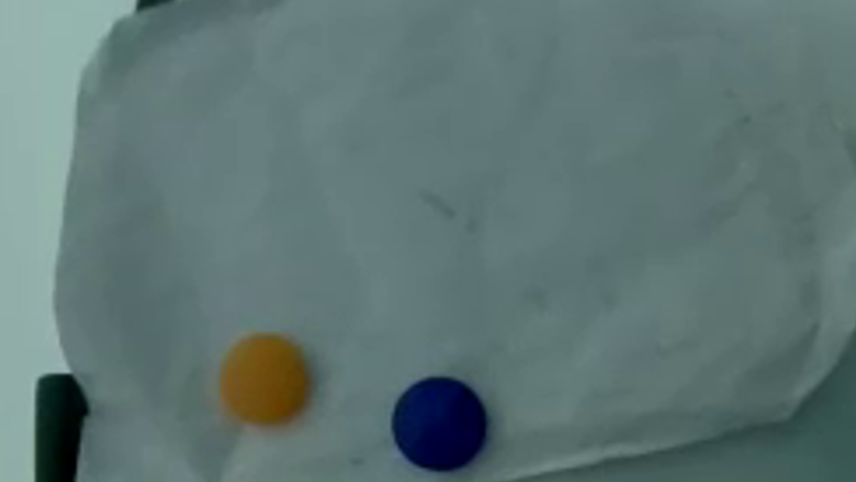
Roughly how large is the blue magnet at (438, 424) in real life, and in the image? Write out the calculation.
Actual size ≈ 2.8 cm
Edge pixels: (438, 378), (438, 469)
Size in pixels = 469 − 378 = 91 px
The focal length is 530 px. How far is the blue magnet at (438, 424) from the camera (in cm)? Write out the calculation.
Depth = focal length × actual size / size in pixels = 530 × 2.8 / 91 = 16.3 cm
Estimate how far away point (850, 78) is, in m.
0.190
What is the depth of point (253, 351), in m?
0.171
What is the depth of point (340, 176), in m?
0.184
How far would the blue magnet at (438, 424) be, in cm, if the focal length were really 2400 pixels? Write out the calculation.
Depth = focal length × actual size / size in pixels = 2400 × 2.8 / 91 = 73.8 cm
